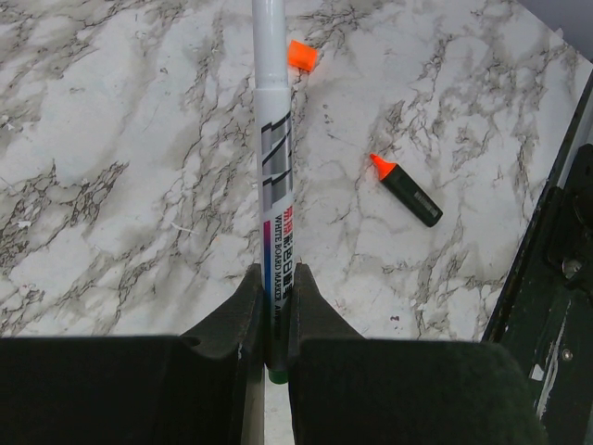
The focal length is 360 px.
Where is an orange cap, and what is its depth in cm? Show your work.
Position in the image: (301, 55)
Edge pixels: (297, 67), (305, 44)
Span in the image = sqrt((305 - 297)^2 + (67 - 44)^2) = 24 px
Real span: about 2.6 cm
Depth = focal length * real span / span in the image = 360 * 2.6 / 24 = 39.0 cm
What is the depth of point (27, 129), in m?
0.303
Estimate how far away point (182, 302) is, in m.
0.301
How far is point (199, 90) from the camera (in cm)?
35.6
